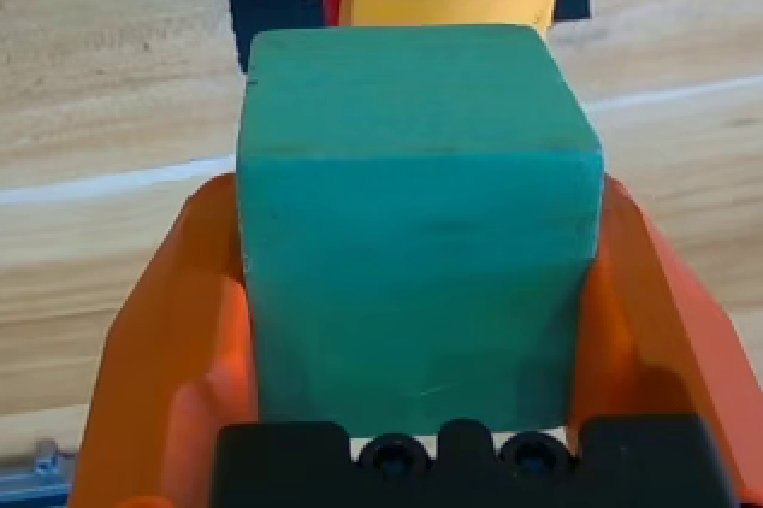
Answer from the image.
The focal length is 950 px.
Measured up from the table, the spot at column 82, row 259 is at 0.0 cm.
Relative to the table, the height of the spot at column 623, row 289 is 16.9 cm.
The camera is 25.3 cm above the table.
